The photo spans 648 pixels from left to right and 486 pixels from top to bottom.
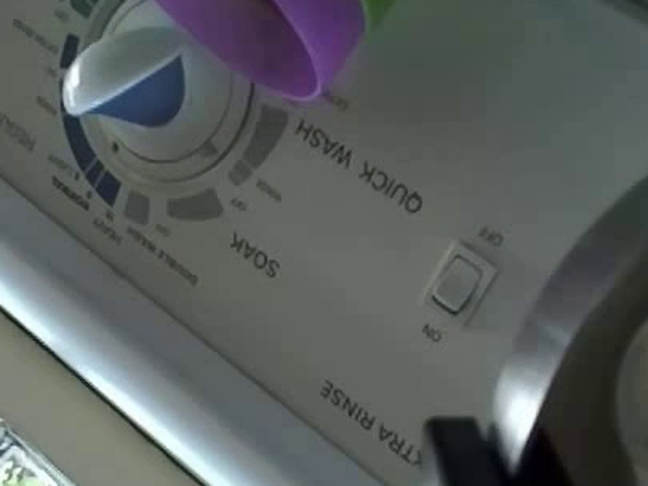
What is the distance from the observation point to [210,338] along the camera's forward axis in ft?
1.265

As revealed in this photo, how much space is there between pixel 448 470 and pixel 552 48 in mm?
206

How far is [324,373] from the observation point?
1.194 feet

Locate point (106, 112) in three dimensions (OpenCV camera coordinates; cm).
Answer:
(-7.0, -4.2, 38.2)

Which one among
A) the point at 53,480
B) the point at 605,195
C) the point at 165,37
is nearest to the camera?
the point at 605,195

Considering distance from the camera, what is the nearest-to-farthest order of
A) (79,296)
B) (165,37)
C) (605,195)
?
(605,195), (165,37), (79,296)

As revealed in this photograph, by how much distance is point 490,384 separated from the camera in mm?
335

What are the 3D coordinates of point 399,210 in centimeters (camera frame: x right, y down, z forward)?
(2.2, -0.9, 34.9)

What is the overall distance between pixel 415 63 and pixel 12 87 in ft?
0.520

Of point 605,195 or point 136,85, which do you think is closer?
point 605,195

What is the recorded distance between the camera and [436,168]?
0.344 m

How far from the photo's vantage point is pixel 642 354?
0.199 meters

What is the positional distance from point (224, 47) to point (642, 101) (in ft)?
0.365

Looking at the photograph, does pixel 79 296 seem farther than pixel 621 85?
Yes

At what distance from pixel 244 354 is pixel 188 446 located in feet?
0.128

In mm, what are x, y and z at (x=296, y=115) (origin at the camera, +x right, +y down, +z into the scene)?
(-9, -38, 366)

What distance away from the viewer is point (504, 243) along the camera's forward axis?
1.094 feet

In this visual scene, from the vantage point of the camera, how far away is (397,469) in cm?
35.2

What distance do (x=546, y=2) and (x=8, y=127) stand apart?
20.0cm

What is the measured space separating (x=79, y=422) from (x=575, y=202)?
423 millimetres

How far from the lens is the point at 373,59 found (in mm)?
355

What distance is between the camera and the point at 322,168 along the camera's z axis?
361mm
